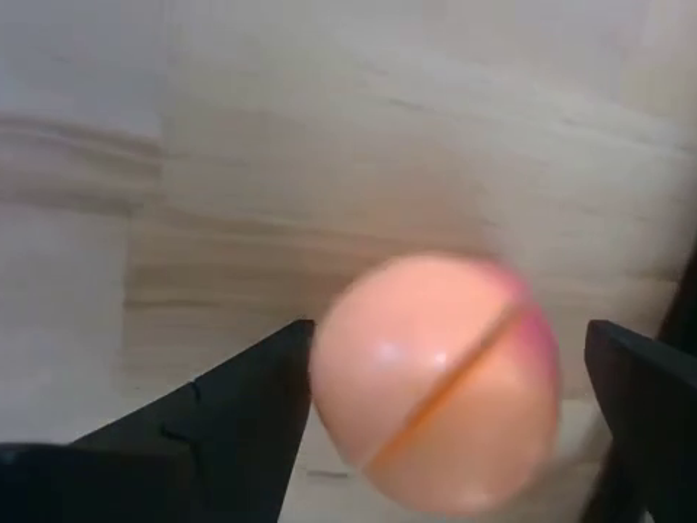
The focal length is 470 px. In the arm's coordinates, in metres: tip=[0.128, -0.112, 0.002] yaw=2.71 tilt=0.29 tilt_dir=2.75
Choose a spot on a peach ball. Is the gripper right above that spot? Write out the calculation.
Peach ball: at (433, 356)
Going straight down, the gripper lands at: (466, 339)
Error right in the picture ≈ -0.013 m
Error up in the picture ≈ 0.006 m (measured in the arm's xy plane; from this camera angle, the point appears below the landing spot)
Picture right, in the arm's axes = (cos(yaw), sin(yaw)) = (cos(2.71), sin(2.71)) = (-0.908, 0.418)
Picture up, in the arm's axes = (-sin(yaw), cos(yaw)) = (-0.418, -0.908)
Move = error right * picture right + error up * picture up = -0.013 * (-0.908, 0.418) + 0.006 * (-0.418, -0.908) = (0.009, -0.011) m
New position = tip + move = (0.128, -0.112) + (0.009, -0.011) = (0.137, -0.123) m
Distance to move = sqrt(0.009^2 + (-0.011)^2) = 0.014 m
Lined up (within 0.02 m)? 0.014 < 0.02, so yes
